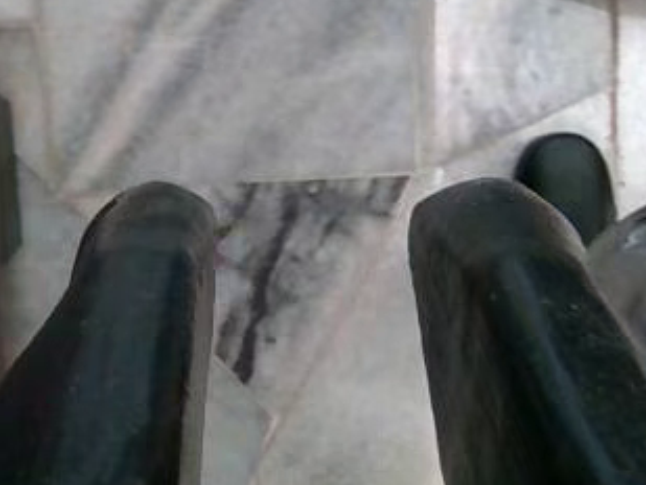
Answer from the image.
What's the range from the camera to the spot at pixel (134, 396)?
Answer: 6.2 centimeters
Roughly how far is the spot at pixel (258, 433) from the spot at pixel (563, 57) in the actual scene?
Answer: 36.7 centimeters
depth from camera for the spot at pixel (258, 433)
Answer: 67.5 centimeters
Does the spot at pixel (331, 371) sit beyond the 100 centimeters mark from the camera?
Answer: No
